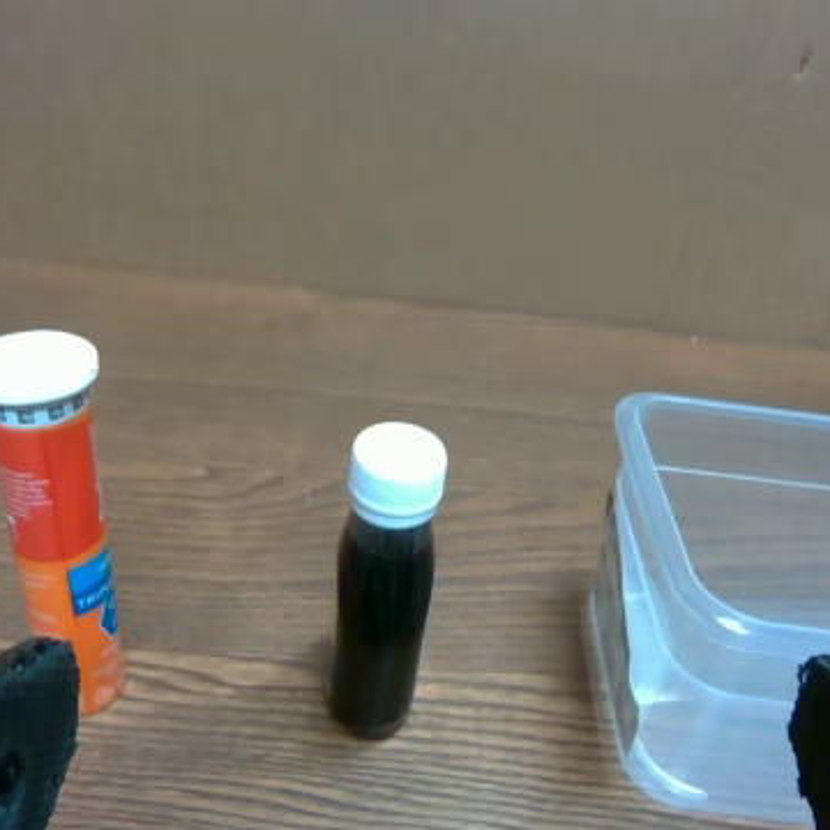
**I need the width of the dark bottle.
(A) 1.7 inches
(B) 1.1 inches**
B

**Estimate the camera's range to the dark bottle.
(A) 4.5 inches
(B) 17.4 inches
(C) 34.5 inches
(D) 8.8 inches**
D

